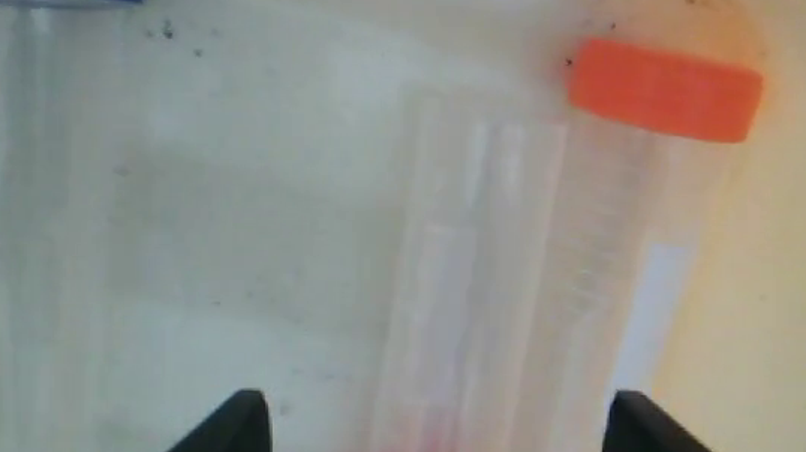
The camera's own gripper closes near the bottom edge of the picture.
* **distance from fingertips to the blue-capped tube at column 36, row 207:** 9.0 cm
